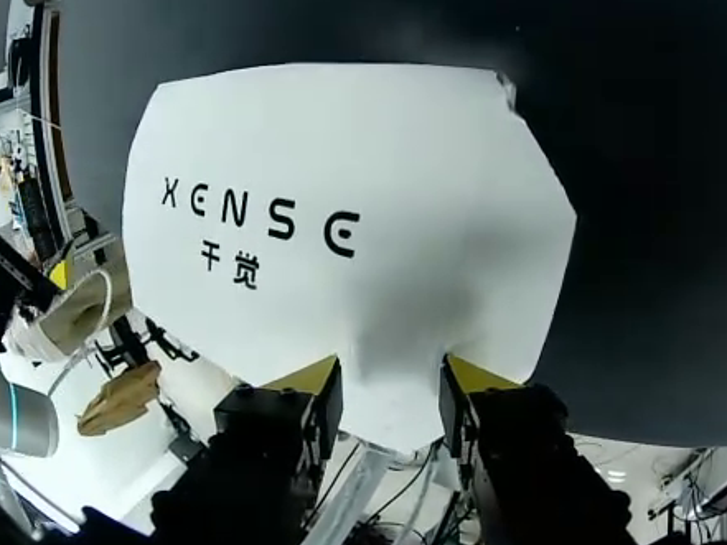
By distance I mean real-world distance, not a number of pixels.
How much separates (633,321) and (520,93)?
121 mm

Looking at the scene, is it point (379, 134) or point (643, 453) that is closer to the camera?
point (379, 134)

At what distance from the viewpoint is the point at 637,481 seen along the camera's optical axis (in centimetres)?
103.5

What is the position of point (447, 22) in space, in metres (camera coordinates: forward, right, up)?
(0.114, 0.033, 0.104)

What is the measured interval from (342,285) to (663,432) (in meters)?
0.226

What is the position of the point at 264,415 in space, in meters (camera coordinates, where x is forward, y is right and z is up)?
(0.076, -0.024, -0.034)

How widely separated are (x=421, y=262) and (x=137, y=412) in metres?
2.529

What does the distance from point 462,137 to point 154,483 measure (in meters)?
5.447

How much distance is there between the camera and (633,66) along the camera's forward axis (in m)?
0.085

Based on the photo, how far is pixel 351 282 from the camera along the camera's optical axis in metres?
0.121

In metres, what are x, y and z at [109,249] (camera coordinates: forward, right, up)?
(2.647, -2.421, 0.145)

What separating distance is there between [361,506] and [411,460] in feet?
1.280

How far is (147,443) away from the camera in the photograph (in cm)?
352.1

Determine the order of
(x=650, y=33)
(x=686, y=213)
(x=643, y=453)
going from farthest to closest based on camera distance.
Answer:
(x=643, y=453), (x=686, y=213), (x=650, y=33)

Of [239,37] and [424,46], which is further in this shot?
[239,37]

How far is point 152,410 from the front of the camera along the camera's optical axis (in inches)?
145.20

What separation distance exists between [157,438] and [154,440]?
75 millimetres

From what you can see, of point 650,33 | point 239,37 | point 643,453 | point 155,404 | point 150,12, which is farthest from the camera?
point 155,404

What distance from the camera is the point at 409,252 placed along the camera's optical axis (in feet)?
0.391

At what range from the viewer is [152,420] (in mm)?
3664

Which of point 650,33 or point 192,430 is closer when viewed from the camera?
point 650,33

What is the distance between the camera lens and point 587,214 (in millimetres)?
123

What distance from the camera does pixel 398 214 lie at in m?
0.118
